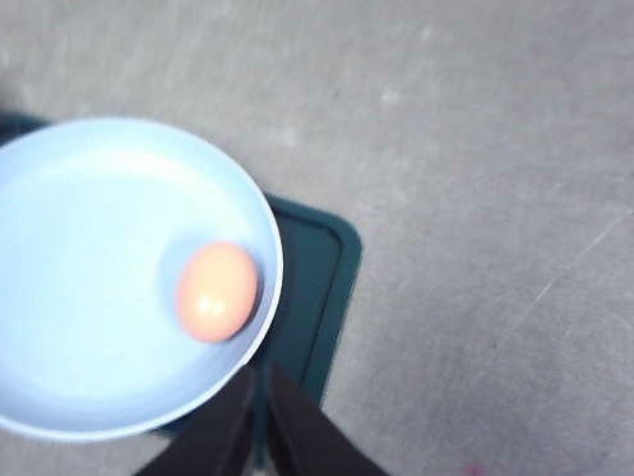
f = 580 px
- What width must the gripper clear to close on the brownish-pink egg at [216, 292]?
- about 0.042 m
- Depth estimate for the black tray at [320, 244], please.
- about 0.370 m
